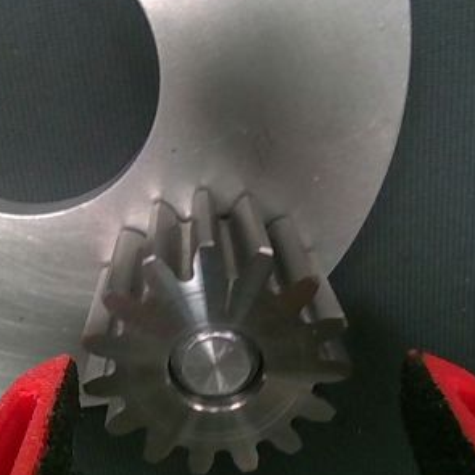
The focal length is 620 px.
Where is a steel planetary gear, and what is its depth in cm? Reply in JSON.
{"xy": [216, 326], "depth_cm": 9.2}
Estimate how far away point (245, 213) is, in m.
0.105
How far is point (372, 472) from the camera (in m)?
0.140
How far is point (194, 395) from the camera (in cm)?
9.8
